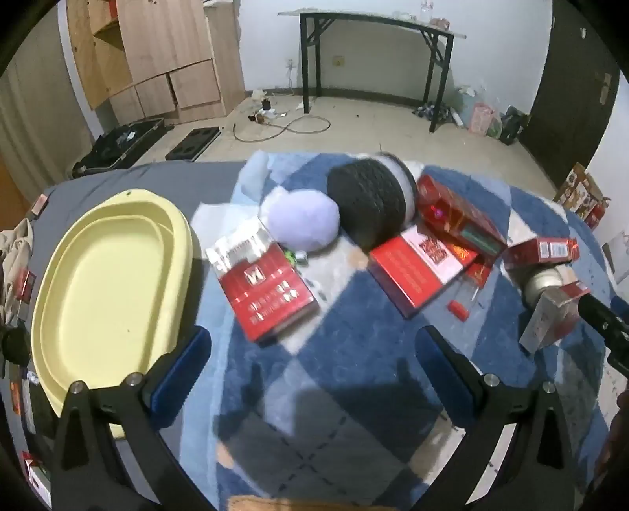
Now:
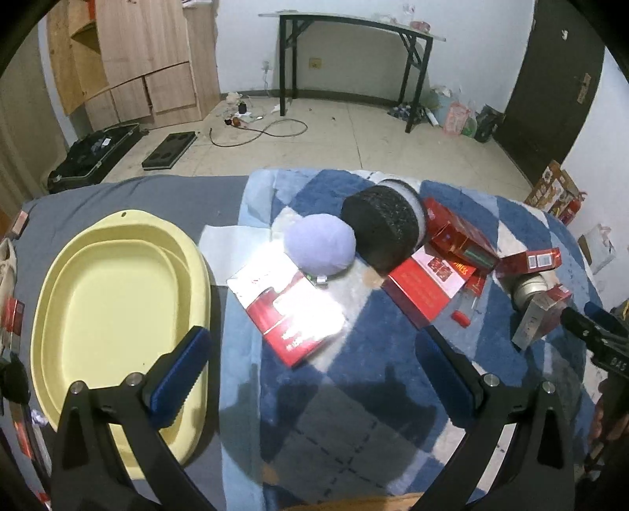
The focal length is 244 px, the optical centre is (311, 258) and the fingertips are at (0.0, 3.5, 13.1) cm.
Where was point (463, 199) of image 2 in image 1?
[471, 185]
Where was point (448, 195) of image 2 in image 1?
[455, 179]
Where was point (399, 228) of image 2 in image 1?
[379, 199]
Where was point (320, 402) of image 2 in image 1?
[285, 386]
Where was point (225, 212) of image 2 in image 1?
[221, 193]
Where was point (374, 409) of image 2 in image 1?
[344, 403]
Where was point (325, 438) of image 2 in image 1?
[287, 427]
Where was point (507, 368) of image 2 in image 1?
[511, 371]
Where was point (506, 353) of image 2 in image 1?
[512, 355]
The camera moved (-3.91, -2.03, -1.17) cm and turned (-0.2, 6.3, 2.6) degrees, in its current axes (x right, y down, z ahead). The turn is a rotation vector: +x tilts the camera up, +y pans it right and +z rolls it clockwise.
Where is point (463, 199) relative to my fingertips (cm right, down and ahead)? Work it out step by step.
Same point in image 1: (471, 185)
Lens distortion: significant, but it mostly cancels in the depth
Without the rotation = (471, 185) rotated by (0.2, -6.3, -2.6) degrees = (432, 182)
Parallax in x = 432 - 463 = -31 px
Pixels from centre = 432 - 311 = 121 px
Depth = (focal length × move right - pixels from centre × move ahead) / parallax = (244 × (-3.91) - 121 × (-1.17)) / (-31) = (-954.04 - (-141.57)) / (-31) = -812.47 / (-31) = 26.2 cm
Right of the camera ≈ 19.4 cm
Down from the camera ≈ -7.5 cm
From the fingertips = (right, down, depth) - fingertips = (19.4, -7.5, 26.2) - (0.0, 3.5, 13.1) = (19.4, -11.0, 13.1) cm
Would closing now pinch that exact spot? no
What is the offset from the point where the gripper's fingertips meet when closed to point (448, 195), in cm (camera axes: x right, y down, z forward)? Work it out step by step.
Same point in image 1: (455, 179)
Lens distortion: significant, but it mostly cancels in the depth
Without the rotation = (455, 179) rotated by (0.2, -6.3, -2.6) degrees = (418, 177)
Parallax in x = 418 - 448 = -30 px
Pixels from centre = 418 - 311 = 107 px
Depth = (focal length × move right - pixels from centre × move ahead) / parallax = (244 × (-3.91) - 107 × (-1.17)) / (-30) = (-954.04 - (-125.19)) / (-30) = -828.85 / (-30) = 27.6 cm
Right of the camera ≈ 18.0 cm
Down from the camera ≈ -8.3 cm
From the fingertips = (right, down, depth) - fingertips = (18.0, -8.3, 27.6) - (0.0, 3.5, 13.1) = (18.0, -11.8, 14.5) cm
Would closing now pinch that exact spot? no
